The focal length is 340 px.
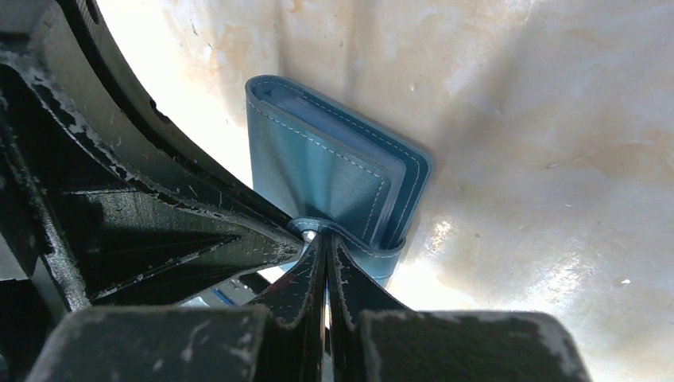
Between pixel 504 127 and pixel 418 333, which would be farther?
pixel 504 127

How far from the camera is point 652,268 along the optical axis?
3.62 inches

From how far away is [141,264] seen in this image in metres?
0.111

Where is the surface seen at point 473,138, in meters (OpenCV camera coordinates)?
(0.042, -0.017, 0.105)

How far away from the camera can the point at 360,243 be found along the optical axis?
0.136 m

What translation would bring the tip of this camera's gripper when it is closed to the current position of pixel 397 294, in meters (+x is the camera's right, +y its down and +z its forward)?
(0.034, 0.030, 0.022)

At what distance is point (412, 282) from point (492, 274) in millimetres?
41

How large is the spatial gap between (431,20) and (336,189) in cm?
6.3

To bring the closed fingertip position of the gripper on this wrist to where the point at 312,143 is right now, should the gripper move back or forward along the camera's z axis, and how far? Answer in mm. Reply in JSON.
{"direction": "back", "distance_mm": 27}

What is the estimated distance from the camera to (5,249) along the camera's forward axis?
6.7 cm

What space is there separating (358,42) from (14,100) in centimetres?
8.9

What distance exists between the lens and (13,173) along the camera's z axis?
0.066 metres

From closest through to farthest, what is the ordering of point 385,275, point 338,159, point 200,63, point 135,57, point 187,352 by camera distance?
point 187,352
point 338,159
point 385,275
point 200,63
point 135,57

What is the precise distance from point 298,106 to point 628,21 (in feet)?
0.312

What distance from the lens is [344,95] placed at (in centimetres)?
12.7

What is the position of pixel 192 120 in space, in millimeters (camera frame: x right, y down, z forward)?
(-89, -45, 211)

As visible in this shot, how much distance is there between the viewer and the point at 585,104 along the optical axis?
3.24 inches

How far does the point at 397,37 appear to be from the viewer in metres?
0.103

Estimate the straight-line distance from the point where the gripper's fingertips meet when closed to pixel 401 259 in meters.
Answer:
0.035

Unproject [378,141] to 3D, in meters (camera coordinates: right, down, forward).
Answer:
(0.014, -0.018, 0.120)

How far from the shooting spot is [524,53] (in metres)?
0.085

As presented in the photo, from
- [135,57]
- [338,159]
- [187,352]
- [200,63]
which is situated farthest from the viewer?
[135,57]

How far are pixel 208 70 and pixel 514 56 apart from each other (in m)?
0.142

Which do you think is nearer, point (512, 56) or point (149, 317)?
point (149, 317)

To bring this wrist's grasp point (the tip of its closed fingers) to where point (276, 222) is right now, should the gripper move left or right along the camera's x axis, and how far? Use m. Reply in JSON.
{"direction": "left", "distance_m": 0.021}

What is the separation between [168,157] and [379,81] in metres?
0.071
